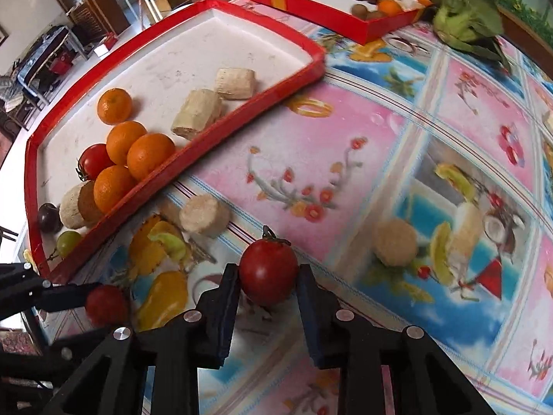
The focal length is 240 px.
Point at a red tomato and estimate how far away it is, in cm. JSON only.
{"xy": [267, 267], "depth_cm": 10.7}
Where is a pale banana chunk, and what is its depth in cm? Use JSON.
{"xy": [233, 83], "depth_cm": 15.7}
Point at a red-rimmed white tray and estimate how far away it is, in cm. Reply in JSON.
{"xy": [177, 57], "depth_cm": 20.9}
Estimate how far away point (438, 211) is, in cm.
12.6
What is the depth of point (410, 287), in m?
0.116
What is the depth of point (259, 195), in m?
0.151
